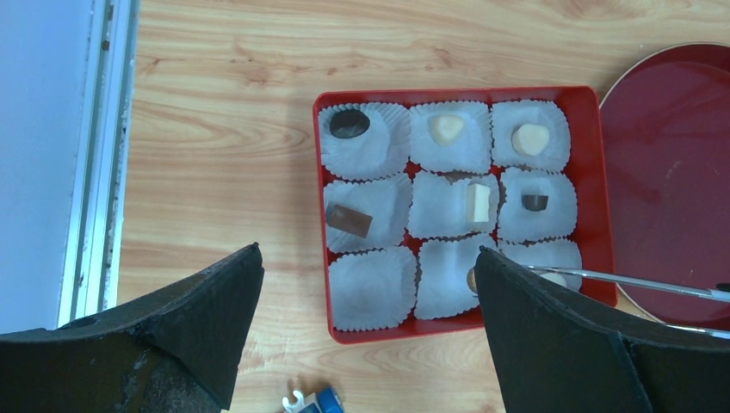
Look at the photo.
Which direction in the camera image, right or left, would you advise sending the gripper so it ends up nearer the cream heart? right
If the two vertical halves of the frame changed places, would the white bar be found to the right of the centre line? no
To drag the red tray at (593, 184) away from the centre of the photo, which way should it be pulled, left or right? right
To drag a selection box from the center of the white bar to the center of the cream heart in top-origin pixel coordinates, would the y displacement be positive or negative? negative
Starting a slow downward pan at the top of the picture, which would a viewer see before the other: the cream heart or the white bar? the cream heart
